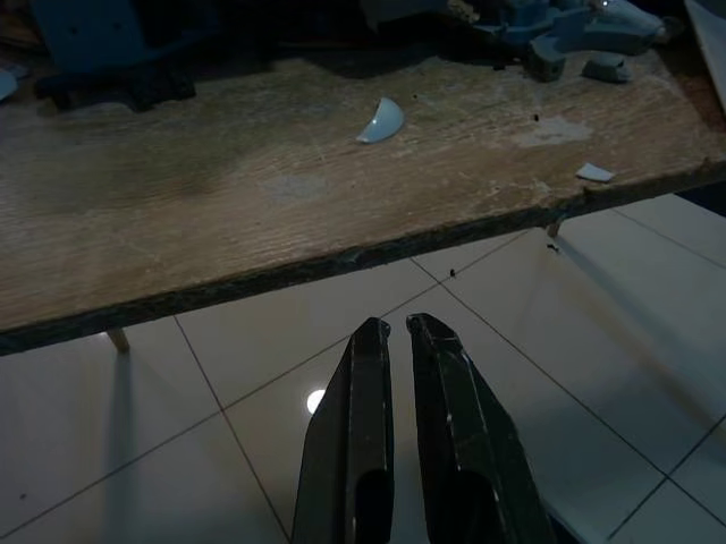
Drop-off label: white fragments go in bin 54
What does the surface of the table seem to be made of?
Wood or wood-like board
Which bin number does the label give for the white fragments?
Bin 54
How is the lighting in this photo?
Dim and rather dark
Please report the distance between the lens and the small white shard at <381, 119>.
roughly 188mm
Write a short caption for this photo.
A gripper reaches toward a worn table with white broken pieces on it, above a tiled floor.
